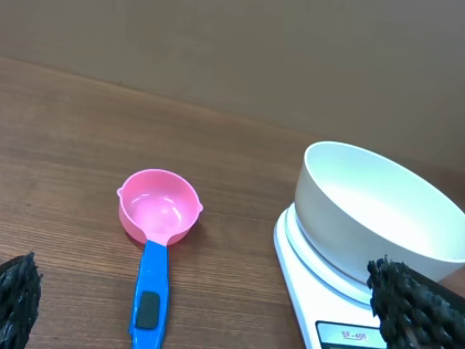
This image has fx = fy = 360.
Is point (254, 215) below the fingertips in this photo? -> no
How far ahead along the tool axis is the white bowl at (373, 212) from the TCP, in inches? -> 9.9
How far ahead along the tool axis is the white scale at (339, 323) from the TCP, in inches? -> 5.0
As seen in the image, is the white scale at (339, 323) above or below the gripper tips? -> below
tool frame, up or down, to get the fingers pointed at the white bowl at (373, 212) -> down
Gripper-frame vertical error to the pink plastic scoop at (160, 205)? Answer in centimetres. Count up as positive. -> -12.7
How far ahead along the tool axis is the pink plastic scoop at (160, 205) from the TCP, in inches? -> 8.5
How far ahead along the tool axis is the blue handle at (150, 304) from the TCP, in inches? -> 4.4
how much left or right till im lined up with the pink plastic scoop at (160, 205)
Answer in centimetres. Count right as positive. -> -5.1
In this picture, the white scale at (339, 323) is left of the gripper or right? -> right
